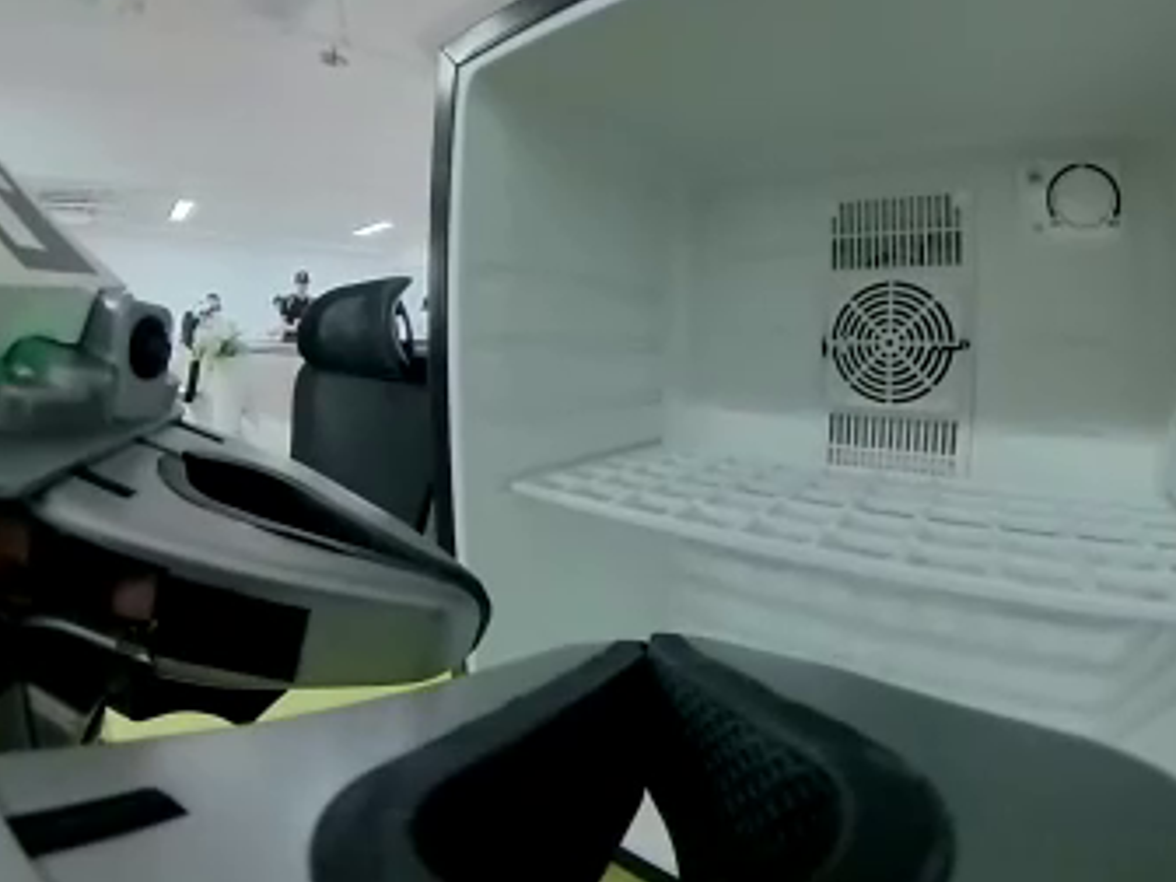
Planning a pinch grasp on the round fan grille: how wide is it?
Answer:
The width across the round fan grille works out to 0.081 m.
